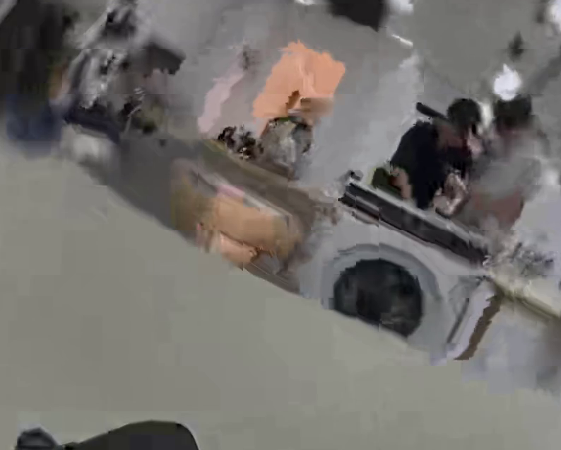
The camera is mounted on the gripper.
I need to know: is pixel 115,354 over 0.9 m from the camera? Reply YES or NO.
NO
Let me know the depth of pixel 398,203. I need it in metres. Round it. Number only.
1.4
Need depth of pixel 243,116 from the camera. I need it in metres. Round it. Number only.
6.9
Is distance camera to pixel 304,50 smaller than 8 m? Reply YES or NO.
YES
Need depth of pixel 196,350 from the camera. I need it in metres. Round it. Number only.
0.6
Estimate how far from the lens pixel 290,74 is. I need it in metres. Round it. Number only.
6.7
